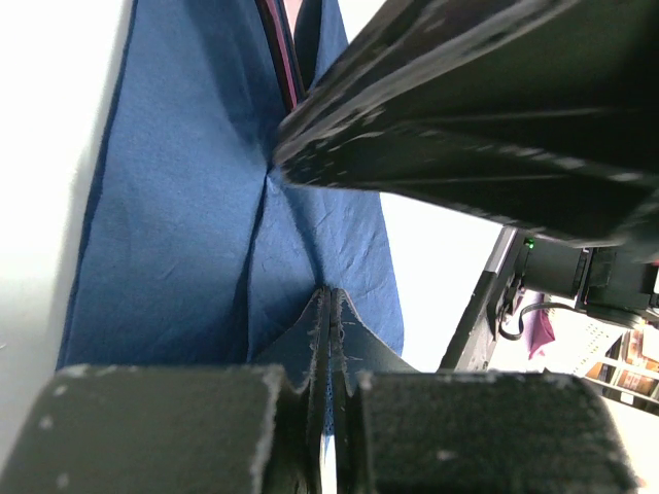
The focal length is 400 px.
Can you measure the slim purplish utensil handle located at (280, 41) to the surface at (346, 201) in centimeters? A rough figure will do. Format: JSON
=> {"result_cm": 6}
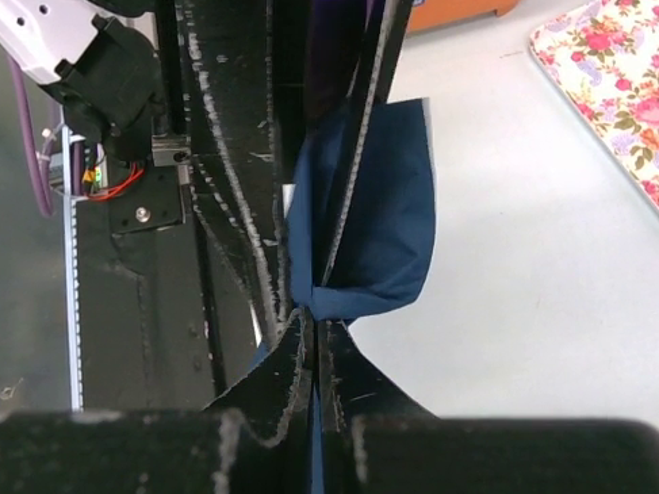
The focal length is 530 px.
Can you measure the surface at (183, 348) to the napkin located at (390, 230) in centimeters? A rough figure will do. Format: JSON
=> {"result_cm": 38}
